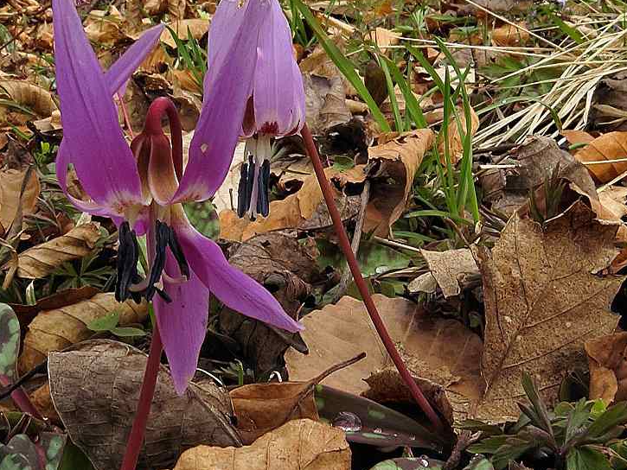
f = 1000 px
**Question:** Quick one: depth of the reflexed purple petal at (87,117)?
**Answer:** 129 mm.

